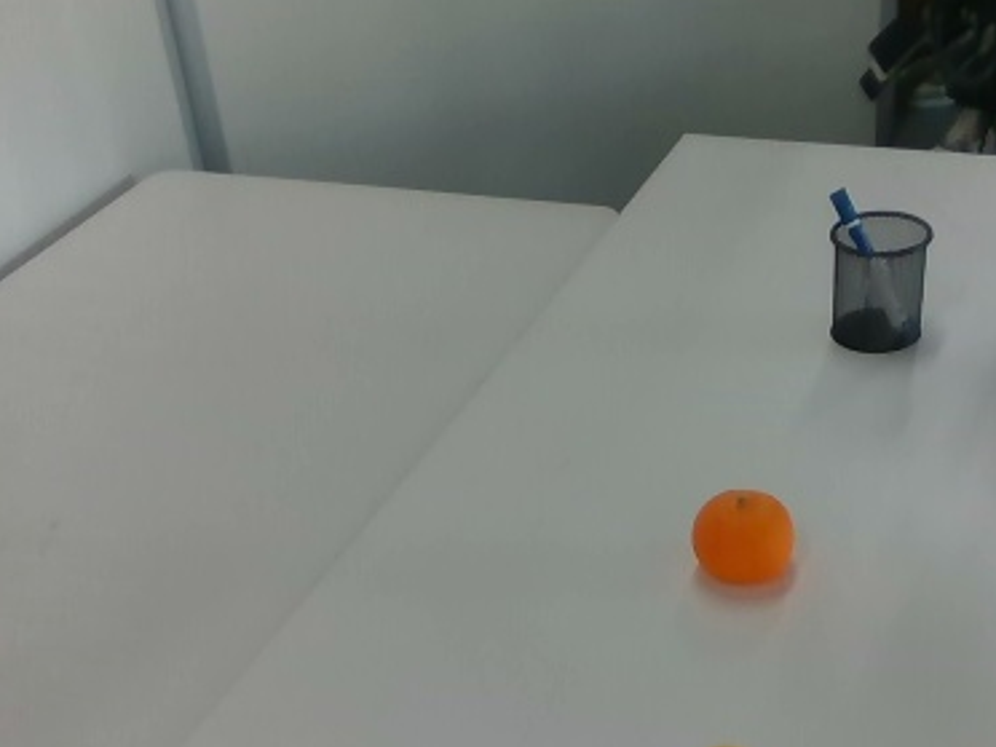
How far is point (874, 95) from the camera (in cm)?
133.2
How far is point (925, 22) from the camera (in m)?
1.246
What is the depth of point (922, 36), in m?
1.249
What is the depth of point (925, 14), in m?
1.249
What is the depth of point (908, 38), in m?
1.258
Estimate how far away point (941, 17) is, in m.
1.260
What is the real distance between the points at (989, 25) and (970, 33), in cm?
3.0
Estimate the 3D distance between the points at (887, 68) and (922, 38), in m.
0.037
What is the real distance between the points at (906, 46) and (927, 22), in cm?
2.4
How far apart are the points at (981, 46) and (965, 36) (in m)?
0.051
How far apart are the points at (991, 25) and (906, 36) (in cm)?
6.5
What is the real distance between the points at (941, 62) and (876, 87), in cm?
9.9
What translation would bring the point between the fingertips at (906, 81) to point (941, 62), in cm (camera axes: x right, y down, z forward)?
3.3, -2.1, 1.8
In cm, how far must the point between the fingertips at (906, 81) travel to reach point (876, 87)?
5.9
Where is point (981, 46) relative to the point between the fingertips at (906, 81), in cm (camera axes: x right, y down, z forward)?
5.2, -1.5, -4.3
